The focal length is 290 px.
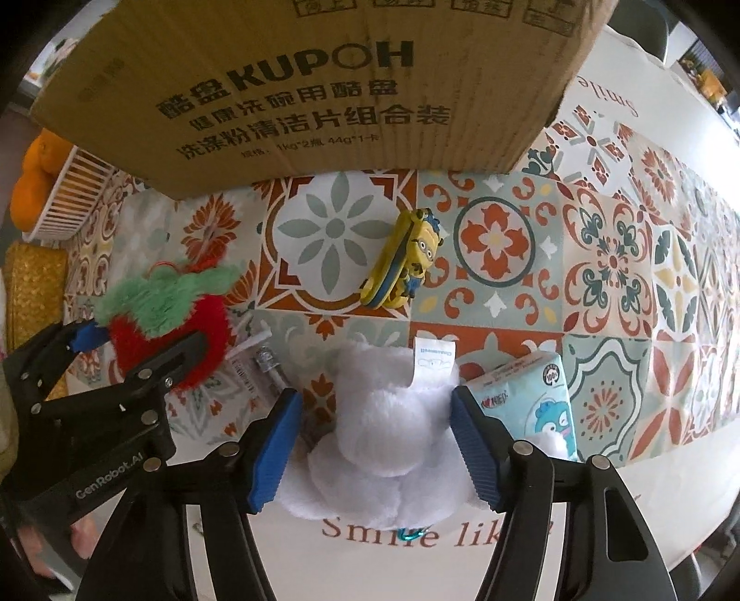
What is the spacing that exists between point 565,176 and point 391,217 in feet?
0.413

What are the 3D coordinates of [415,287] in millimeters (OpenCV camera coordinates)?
(21, -16, 146)

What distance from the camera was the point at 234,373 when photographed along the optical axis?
16.4 cm

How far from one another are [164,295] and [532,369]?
0.183 metres

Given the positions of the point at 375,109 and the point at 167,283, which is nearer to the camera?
the point at 375,109

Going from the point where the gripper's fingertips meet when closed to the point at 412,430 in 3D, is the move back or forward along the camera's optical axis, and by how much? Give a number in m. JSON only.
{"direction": "back", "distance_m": 0.035}

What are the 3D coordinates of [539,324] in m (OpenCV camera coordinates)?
(0.095, 0.004, 0.146)

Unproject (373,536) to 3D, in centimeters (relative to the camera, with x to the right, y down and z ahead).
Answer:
(-0.1, 15.0, 15.4)

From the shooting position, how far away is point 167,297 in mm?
114

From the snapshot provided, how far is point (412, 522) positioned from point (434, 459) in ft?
0.114

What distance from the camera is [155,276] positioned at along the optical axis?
129 mm

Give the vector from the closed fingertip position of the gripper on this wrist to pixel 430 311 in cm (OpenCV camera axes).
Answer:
(2.9, -4.0, 2.3)

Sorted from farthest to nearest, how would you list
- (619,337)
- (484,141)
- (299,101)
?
(619,337) > (484,141) > (299,101)

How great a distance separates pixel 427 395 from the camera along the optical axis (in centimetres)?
10.4

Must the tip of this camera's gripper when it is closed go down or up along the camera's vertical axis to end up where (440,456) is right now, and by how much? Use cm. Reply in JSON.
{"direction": "down", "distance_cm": 1.9}

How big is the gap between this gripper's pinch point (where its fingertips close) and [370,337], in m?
0.037

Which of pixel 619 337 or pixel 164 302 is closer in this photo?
pixel 164 302

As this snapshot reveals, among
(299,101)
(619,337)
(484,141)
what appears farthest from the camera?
(619,337)

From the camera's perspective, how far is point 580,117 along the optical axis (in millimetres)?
140

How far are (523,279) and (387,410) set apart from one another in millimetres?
110

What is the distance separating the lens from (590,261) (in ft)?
0.464

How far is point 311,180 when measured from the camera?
0.159m

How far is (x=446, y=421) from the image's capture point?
107 millimetres

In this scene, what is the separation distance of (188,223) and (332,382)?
156 millimetres

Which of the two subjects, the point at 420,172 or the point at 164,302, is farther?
the point at 420,172

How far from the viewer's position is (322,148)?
0.410 feet

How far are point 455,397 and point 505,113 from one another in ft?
0.390
